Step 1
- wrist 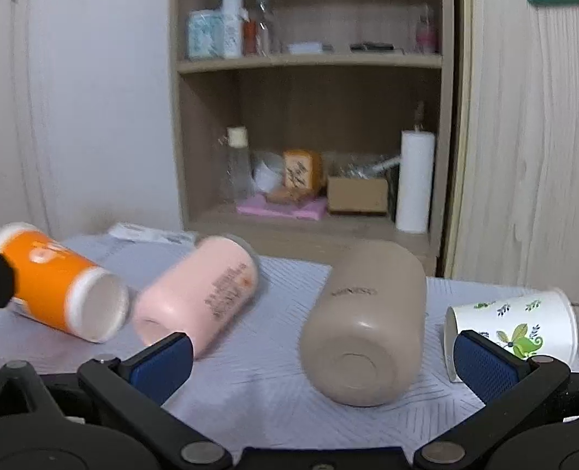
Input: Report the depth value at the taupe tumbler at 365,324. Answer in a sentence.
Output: It's about 21.0 cm away.
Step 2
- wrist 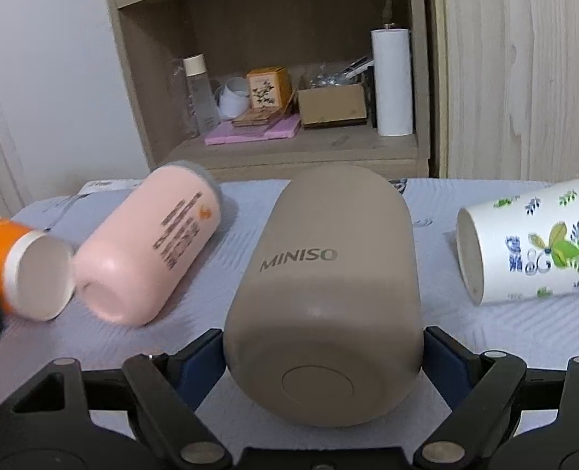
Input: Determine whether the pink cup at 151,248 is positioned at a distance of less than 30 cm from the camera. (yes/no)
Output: Yes
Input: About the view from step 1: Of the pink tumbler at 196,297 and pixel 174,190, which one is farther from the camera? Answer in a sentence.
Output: Pixel 174,190 sits farther back.
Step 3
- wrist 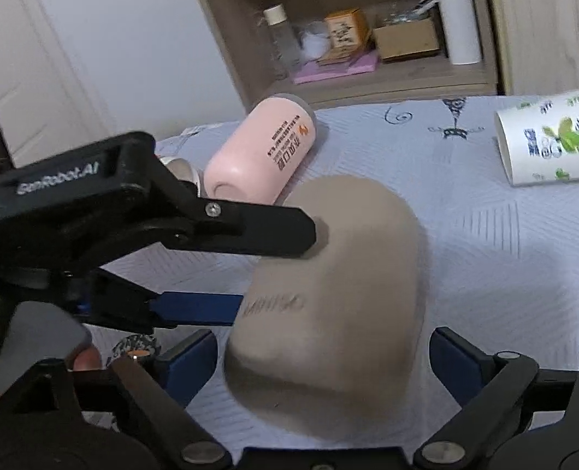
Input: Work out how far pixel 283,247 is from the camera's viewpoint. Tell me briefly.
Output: Roughly 14.9 cm.
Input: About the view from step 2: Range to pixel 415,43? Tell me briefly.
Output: About 50.8 cm from the camera.
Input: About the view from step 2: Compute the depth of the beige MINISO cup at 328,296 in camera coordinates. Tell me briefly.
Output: Maybe 10.5 cm.
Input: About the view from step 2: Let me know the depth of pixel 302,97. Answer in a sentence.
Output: It's about 69.1 cm away.
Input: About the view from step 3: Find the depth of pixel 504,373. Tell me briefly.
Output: Estimated at 7.8 cm.
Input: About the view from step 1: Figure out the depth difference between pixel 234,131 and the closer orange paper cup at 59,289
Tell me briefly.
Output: 56.0 cm, approximately.
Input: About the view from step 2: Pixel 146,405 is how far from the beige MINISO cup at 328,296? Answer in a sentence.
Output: It comes to 5.4 cm.
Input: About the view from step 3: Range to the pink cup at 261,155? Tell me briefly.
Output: 29.8 cm.
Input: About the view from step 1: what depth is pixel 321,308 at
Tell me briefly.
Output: Roughly 23.0 cm.
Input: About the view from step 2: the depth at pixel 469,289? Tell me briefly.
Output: 20.7 cm.
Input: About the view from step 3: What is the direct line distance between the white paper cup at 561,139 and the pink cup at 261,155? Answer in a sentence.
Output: That's roughly 20.9 cm.
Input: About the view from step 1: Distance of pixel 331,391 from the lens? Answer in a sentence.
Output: That's 23.1 cm.
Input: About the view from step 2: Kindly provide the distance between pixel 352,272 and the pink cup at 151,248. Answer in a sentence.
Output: I get 14.0 cm.
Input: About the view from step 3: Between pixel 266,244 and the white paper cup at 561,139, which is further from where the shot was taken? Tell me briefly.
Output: Looks like the white paper cup at 561,139.
